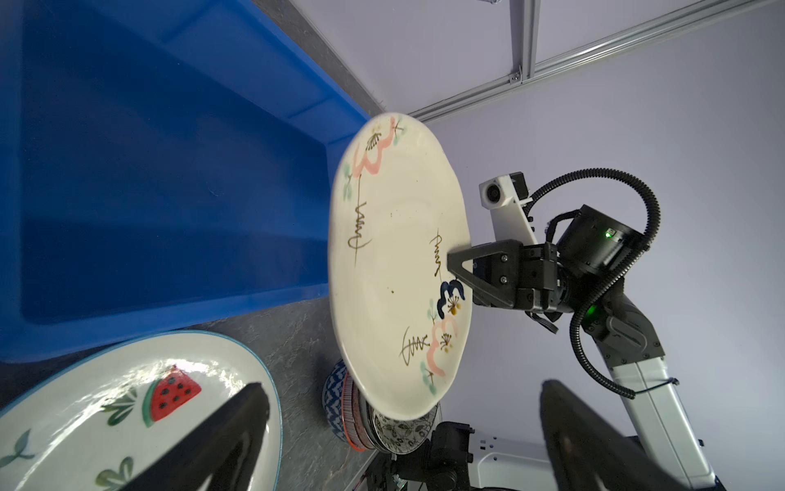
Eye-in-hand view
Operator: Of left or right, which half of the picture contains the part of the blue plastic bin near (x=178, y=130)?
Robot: left
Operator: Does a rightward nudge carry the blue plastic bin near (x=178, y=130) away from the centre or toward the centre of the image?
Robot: toward the centre
